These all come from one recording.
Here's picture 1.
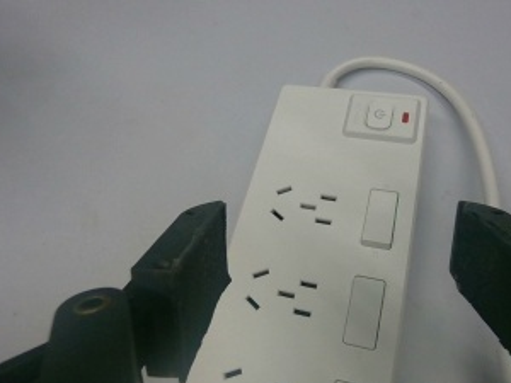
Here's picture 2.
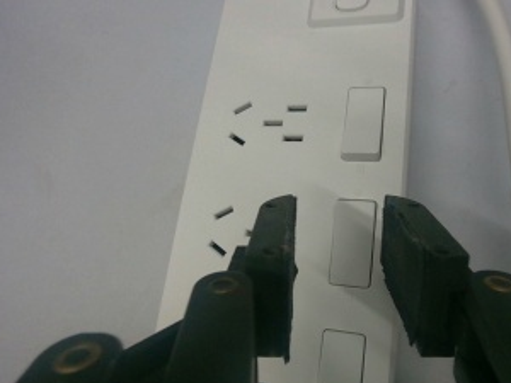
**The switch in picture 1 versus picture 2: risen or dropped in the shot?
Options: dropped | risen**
dropped

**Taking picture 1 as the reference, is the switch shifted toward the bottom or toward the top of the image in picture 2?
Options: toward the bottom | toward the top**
toward the top

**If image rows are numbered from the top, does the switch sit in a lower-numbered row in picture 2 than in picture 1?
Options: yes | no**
yes

